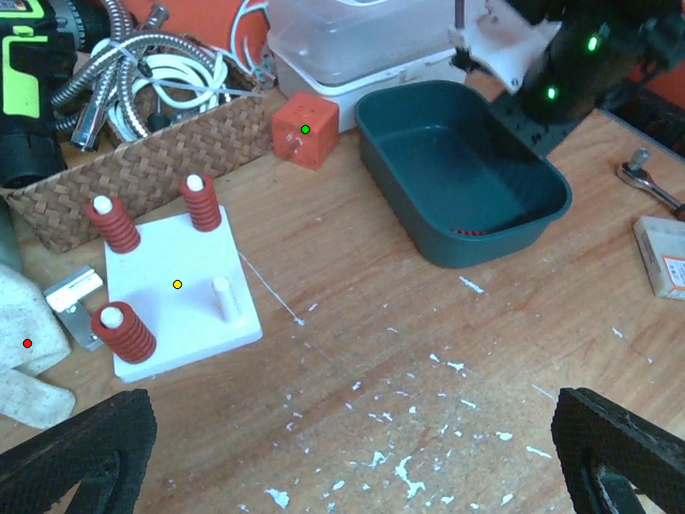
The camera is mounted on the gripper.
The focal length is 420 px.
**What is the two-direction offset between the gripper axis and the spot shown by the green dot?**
Go 5.4 centimetres left and 0.5 centimetres up.

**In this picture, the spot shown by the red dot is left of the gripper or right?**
Left!

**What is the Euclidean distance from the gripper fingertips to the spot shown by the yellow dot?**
The gap is 33.0 centimetres.

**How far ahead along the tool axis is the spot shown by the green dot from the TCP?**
Roughly 40.8 centimetres ahead of the tips.

